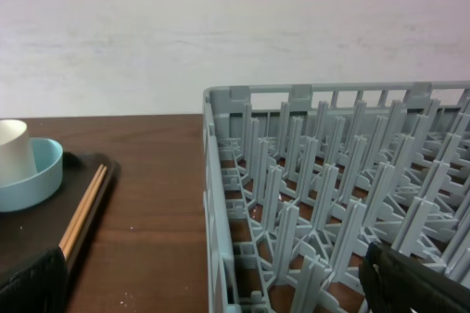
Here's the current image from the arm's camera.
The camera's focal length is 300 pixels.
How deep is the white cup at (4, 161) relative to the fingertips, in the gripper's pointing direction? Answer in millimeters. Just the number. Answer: 229
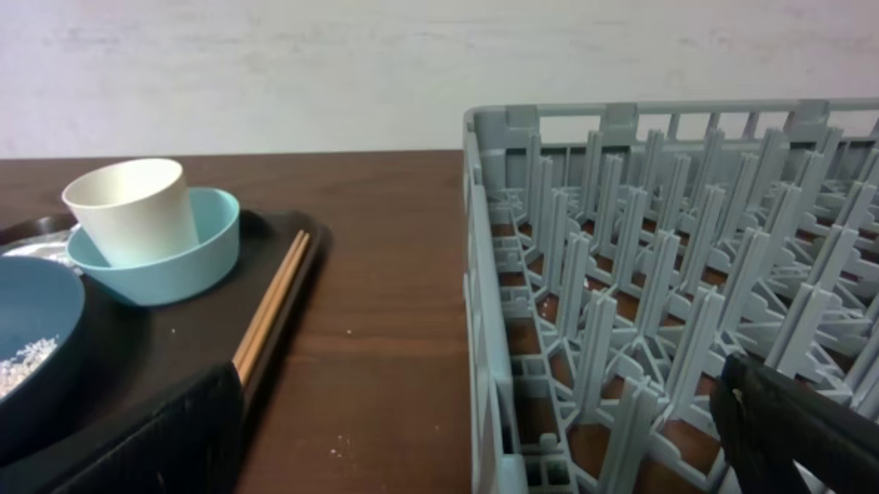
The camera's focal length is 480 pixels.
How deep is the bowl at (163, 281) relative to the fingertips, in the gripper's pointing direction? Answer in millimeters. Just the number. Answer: 224
